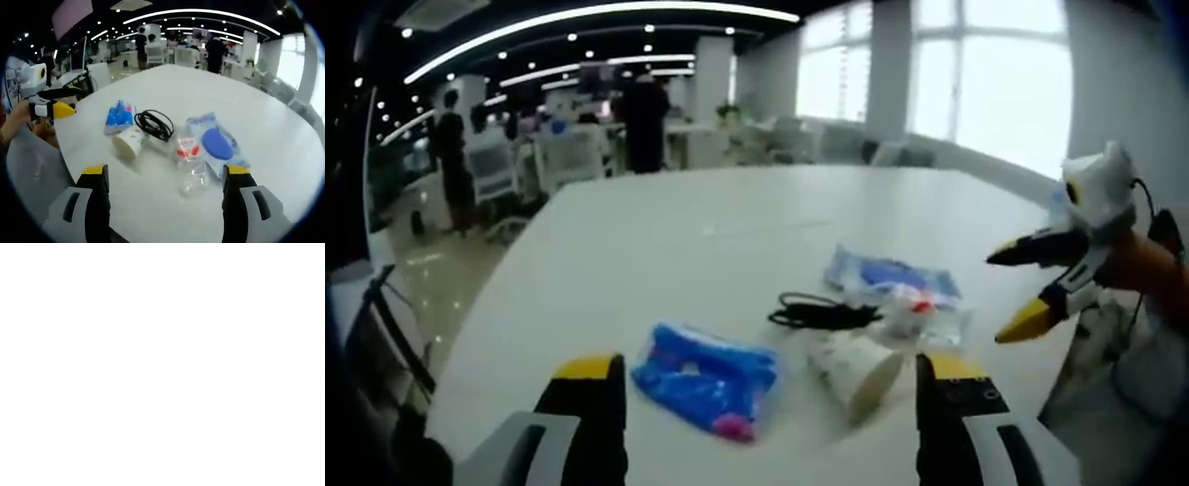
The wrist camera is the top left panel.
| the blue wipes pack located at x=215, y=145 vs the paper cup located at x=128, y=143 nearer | The paper cup. |
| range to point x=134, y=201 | 159 mm. |
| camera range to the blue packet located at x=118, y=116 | 325 mm. |
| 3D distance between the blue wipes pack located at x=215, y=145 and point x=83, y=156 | 364 mm. |
